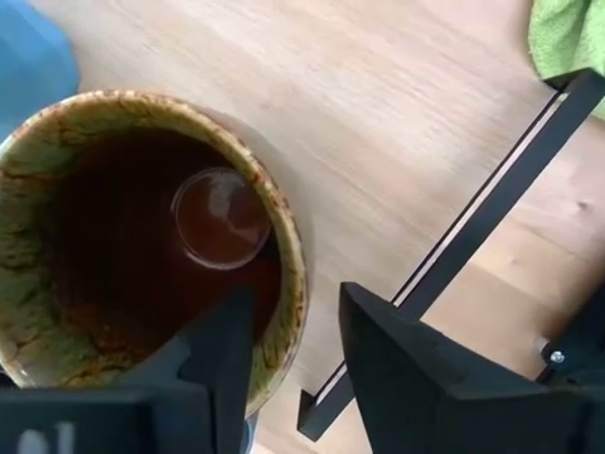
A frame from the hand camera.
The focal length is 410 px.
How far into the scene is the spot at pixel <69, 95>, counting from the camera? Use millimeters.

about 206 mm

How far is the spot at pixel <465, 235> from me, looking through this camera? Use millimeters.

about 182 mm

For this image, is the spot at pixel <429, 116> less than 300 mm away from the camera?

yes

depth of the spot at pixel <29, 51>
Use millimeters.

about 167 mm

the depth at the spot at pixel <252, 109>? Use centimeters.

about 20.9 cm

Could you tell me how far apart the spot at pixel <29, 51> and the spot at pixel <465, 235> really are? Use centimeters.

about 20.5 cm

